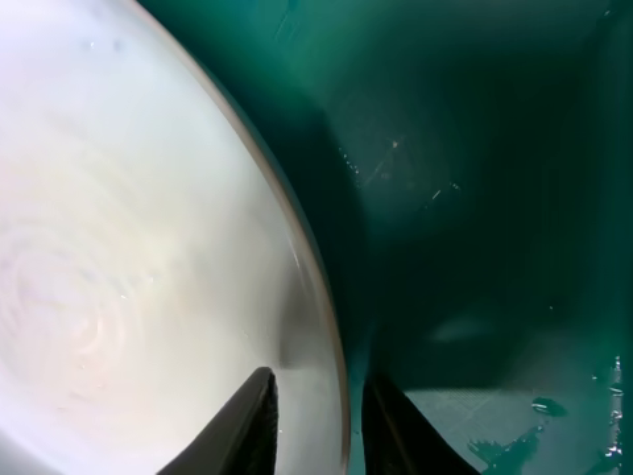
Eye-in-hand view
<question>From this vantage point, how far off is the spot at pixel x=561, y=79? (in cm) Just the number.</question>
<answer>7.0</answer>
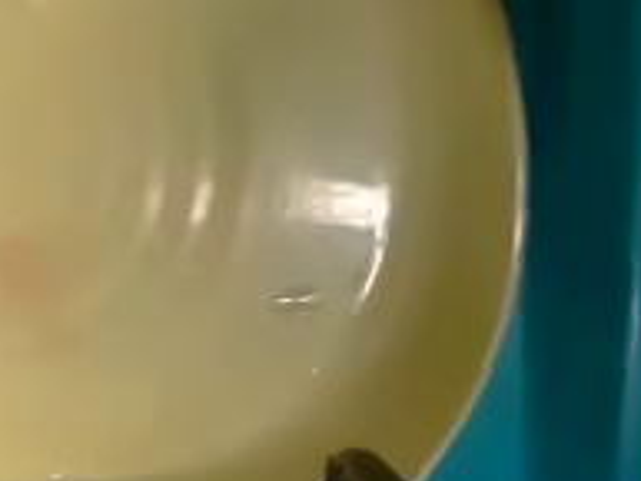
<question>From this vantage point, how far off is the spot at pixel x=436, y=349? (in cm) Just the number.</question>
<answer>15.5</answer>
